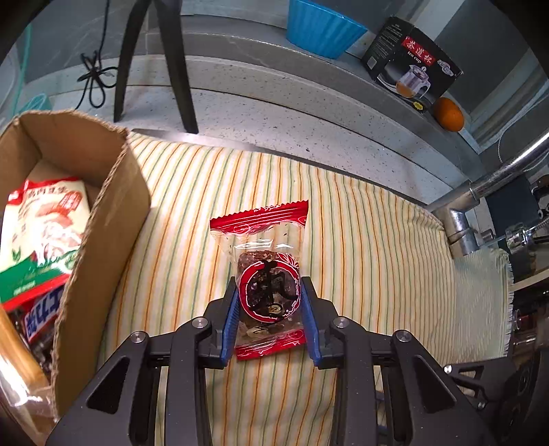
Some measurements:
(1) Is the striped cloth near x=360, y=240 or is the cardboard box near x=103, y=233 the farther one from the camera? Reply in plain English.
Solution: The farther one is the striped cloth.
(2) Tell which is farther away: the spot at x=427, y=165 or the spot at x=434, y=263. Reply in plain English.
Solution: The farther one is the spot at x=427, y=165.
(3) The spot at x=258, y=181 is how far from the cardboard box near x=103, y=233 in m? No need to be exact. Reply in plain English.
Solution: They're about 0.12 m apart.
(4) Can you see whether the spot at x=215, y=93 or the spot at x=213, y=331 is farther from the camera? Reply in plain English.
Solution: The spot at x=215, y=93 is further.
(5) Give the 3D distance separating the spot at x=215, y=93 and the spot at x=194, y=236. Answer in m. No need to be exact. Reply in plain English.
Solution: Best guess: 0.22 m.
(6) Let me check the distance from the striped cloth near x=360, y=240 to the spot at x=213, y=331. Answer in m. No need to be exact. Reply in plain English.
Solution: Estimated: 0.14 m.
